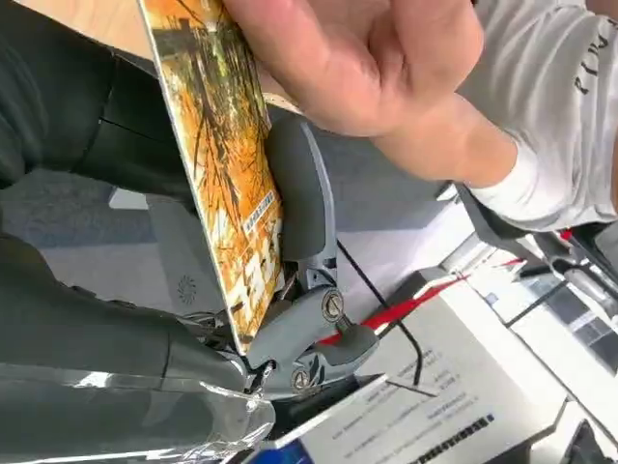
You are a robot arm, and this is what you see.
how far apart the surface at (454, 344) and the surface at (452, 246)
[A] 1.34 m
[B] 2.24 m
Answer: [A]
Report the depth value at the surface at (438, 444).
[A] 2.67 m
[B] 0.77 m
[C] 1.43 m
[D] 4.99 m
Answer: [D]
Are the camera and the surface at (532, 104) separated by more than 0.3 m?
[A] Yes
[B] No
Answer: [A]
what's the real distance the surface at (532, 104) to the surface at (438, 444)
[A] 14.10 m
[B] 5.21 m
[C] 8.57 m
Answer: [B]
